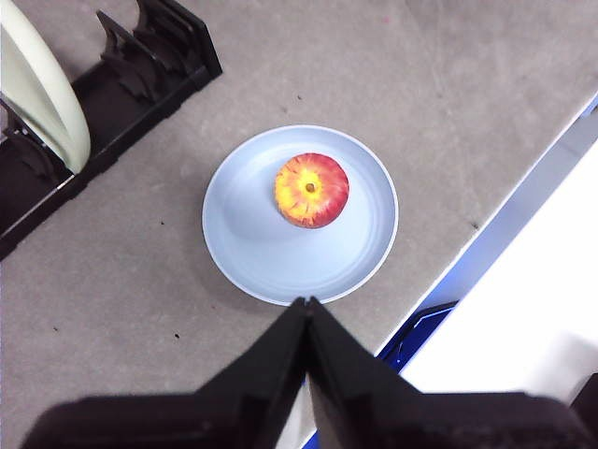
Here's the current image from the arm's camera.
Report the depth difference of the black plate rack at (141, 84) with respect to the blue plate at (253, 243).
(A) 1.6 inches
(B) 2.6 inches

B

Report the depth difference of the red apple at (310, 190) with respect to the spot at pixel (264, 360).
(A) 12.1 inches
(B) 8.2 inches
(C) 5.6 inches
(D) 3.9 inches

A

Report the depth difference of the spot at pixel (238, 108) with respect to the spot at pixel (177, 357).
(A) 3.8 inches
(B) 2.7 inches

A

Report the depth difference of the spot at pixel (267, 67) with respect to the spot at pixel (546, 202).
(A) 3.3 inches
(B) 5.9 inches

A

